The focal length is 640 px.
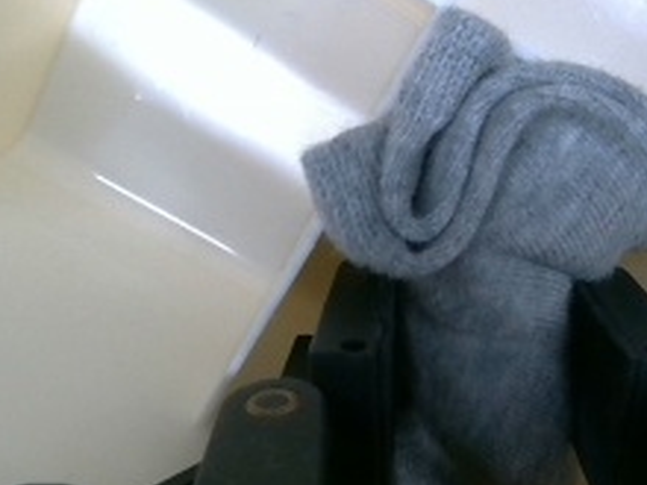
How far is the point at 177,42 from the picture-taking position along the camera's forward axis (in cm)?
12.5

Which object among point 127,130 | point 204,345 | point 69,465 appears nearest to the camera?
point 69,465

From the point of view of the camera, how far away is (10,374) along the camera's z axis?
8.4 centimetres

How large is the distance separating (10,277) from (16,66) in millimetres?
40

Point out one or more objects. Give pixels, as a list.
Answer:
- rolled grey sock [522, 195]

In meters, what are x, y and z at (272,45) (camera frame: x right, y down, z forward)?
(-0.009, -0.036, 0.123)

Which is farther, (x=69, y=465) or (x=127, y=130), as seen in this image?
(x=127, y=130)

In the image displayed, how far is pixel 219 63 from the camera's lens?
4.93 inches

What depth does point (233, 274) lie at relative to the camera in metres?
0.134

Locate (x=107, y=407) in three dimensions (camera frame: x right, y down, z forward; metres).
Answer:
(-0.028, 0.022, 0.087)

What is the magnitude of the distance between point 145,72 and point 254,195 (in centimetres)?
3.0

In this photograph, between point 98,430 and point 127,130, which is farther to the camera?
point 127,130

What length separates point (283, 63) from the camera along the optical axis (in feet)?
0.406

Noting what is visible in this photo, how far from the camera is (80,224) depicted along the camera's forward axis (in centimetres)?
12.4

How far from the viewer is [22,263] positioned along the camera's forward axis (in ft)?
0.347

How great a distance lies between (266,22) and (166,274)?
0.164 ft

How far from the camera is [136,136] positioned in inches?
5.16

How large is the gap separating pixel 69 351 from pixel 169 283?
30mm
